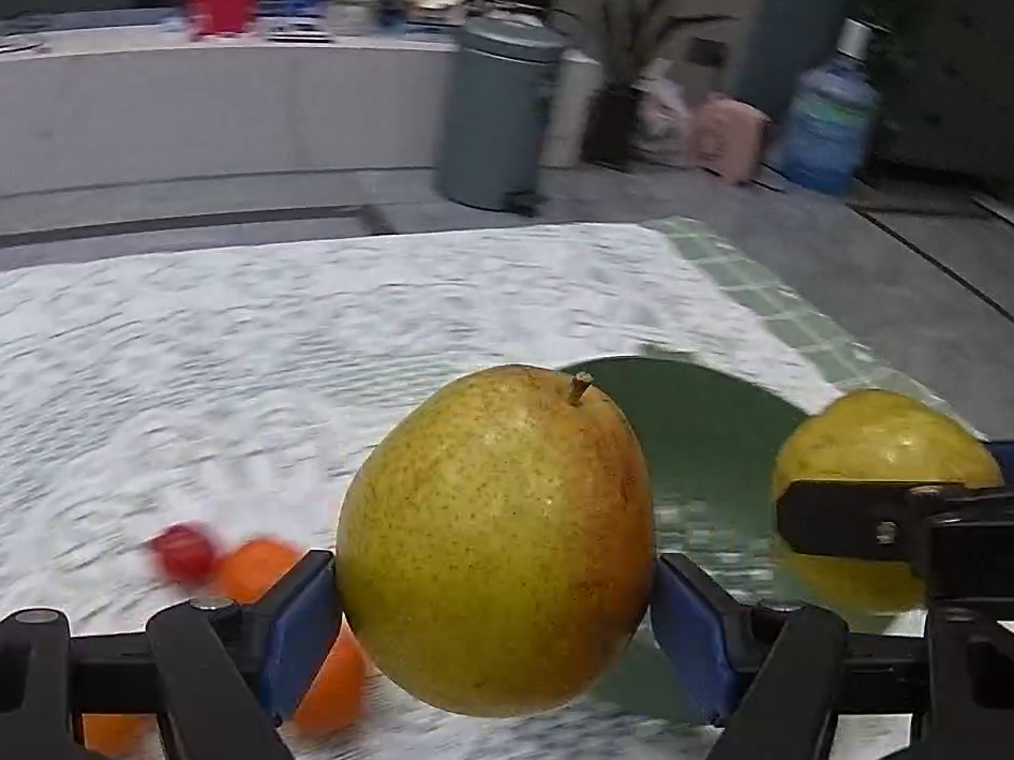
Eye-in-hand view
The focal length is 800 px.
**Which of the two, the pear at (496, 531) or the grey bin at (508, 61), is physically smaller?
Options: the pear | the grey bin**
the pear

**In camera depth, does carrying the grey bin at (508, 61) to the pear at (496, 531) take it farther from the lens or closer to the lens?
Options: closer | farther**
closer

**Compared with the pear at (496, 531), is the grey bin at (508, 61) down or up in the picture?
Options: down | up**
up

